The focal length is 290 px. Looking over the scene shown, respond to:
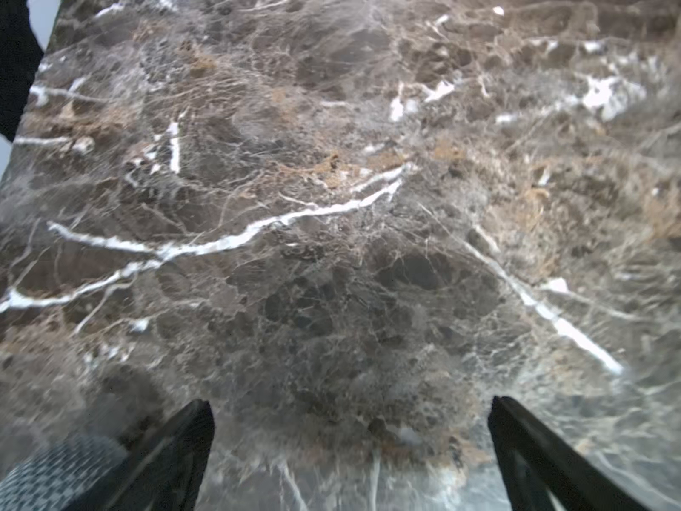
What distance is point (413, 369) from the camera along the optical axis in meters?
0.138

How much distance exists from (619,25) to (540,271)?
163 millimetres

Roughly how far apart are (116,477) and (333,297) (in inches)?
3.99

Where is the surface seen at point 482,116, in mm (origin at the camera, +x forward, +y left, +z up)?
(168, -85, 78)

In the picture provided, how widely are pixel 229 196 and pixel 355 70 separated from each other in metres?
0.114

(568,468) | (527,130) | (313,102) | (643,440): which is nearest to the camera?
(568,468)

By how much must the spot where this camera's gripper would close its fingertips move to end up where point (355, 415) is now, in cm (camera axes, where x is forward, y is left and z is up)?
(4.0, -0.5, -2.3)

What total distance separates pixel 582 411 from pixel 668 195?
11.3 cm

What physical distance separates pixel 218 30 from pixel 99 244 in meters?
0.169

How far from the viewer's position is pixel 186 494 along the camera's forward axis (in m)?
0.085

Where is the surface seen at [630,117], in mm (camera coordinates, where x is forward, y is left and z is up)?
(156, -164, 73)

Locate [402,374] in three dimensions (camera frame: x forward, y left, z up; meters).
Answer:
(0.138, -0.030, -0.053)

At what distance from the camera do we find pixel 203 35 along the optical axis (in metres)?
0.218

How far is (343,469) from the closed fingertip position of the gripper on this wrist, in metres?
0.055

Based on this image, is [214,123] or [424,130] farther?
[214,123]

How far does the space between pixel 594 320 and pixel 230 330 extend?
18.0 centimetres

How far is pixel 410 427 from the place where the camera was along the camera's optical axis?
0.434ft

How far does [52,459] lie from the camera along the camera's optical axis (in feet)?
0.387

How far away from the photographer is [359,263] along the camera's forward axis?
15.5 centimetres

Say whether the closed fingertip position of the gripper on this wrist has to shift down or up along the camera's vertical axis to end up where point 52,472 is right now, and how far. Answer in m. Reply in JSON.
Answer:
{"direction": "down", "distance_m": 0.030}

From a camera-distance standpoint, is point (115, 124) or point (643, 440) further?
point (115, 124)

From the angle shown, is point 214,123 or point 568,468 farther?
point 214,123

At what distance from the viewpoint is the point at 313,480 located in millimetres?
132

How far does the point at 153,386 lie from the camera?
153 mm

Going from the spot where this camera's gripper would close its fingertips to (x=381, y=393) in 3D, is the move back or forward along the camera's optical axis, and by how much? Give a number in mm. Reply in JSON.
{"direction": "forward", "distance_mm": 41}

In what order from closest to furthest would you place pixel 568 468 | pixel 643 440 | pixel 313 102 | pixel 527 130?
1. pixel 568 468
2. pixel 643 440
3. pixel 527 130
4. pixel 313 102

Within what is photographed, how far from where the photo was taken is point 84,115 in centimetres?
21.2
